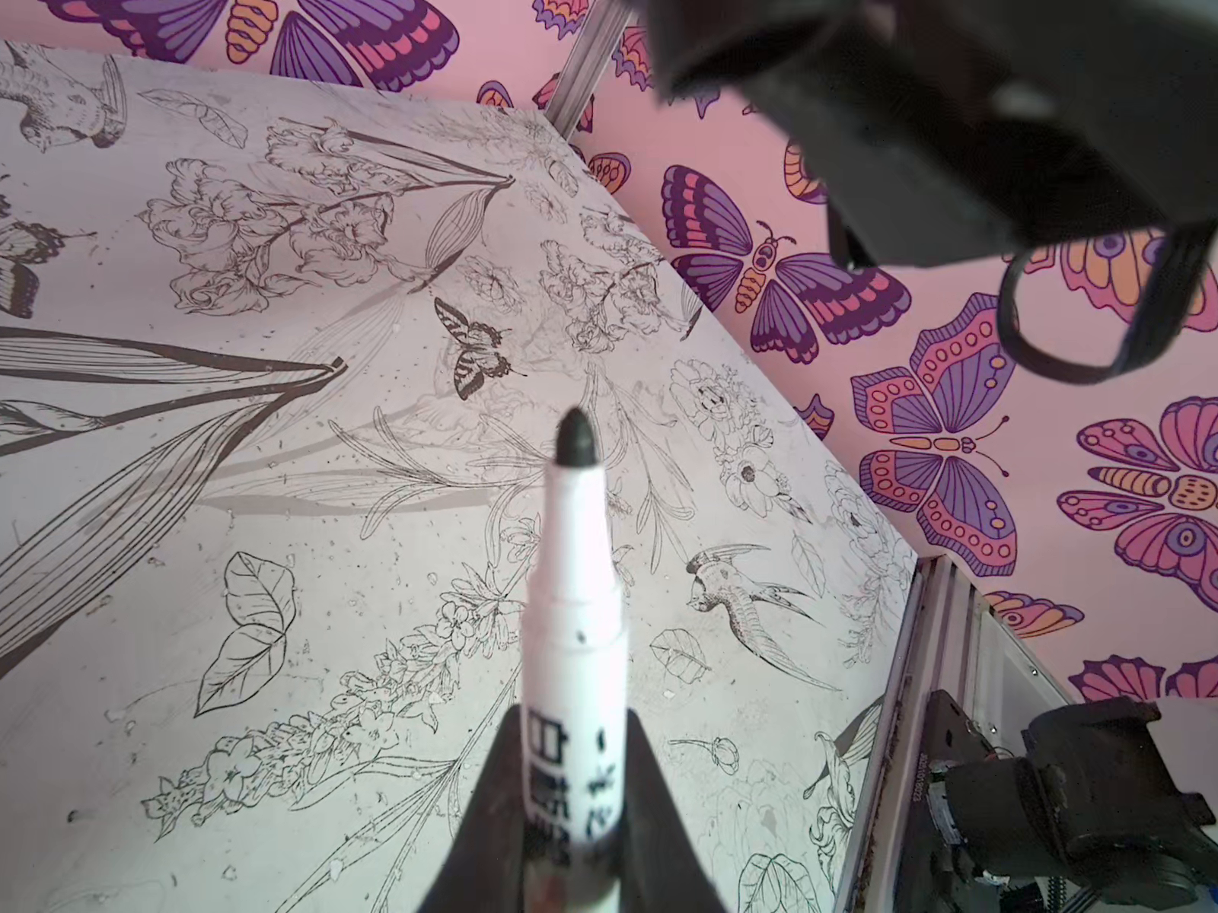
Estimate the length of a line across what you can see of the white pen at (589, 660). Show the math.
Real size ≈ 1.3 cm
Edge pixels: (522, 660), (627, 660)
Size in pixels = 627 - 522 = 105 px
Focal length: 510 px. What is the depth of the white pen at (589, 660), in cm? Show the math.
Distance from the camera = focal length × real size / size in pixels = 510 × 1.3 / 105 = 6.3 cm
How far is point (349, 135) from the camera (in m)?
0.454
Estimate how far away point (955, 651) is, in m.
0.520
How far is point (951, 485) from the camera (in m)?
0.591
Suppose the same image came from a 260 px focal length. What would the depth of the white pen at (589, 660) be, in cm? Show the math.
Distance from the camera = focal length × real size / size in pixels = 260 × 1.3 / 105 = 3.2 cm
